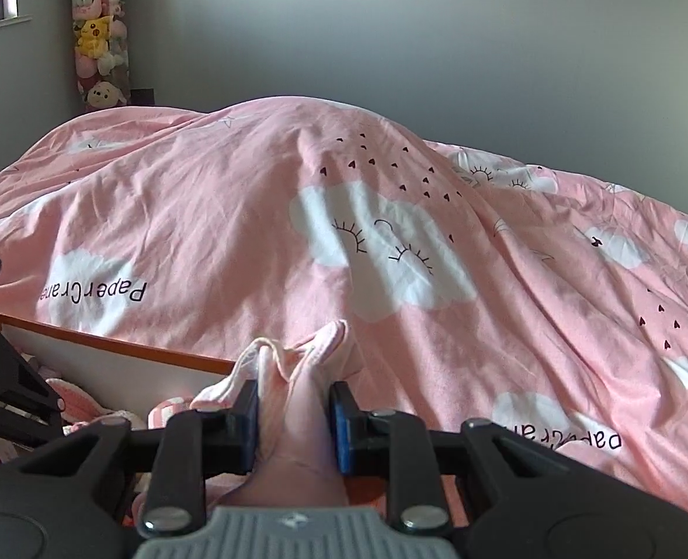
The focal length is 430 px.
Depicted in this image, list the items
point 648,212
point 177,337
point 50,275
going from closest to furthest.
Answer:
point 177,337
point 50,275
point 648,212

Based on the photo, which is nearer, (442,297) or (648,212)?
(442,297)

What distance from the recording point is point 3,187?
0.663 m

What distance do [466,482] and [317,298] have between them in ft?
1.215

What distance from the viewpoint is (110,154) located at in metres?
0.774

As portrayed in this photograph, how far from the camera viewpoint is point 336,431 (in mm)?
104

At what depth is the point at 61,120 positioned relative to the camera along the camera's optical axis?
5.273 ft

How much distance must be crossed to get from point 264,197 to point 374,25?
150.4 cm

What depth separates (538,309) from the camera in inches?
20.00

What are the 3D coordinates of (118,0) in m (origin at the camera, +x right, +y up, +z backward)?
(-0.987, 1.298, -1.508)

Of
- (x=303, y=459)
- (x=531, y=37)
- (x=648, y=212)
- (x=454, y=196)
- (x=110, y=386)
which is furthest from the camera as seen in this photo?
(x=531, y=37)

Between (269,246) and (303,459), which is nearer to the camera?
(303,459)

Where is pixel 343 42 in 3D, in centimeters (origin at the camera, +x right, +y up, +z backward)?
(2.1, 101.5, -168.6)

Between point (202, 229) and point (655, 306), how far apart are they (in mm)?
636

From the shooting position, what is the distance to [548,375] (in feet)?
1.445

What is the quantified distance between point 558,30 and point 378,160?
1.569 meters

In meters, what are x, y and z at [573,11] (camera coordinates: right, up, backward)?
(1.031, 1.151, -1.449)

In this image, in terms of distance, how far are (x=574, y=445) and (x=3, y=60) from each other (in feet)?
6.667

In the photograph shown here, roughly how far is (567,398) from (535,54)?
1.713m

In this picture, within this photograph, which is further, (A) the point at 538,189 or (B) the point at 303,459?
(A) the point at 538,189

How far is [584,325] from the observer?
475 millimetres

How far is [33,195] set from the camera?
637 mm

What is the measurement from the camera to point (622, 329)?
0.465m
